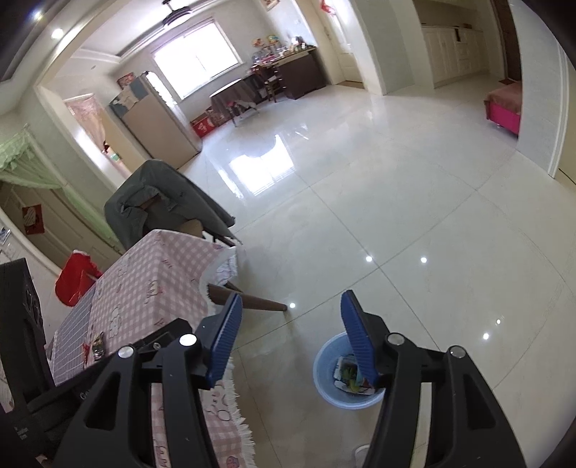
What distance is the small covered table at pixel (230, 95) from the camera at? roughly 2.83 m
How far is the surface at (211, 59) from where the picture was taken? roughly 3.10 m
Depth of the surface at (327, 193) from the viewer? roughly 1.37 m
Identify whichever of the surface at (200, 137) and the fridge at pixel (155, 115) lies farther from the camera. the surface at (200, 137)
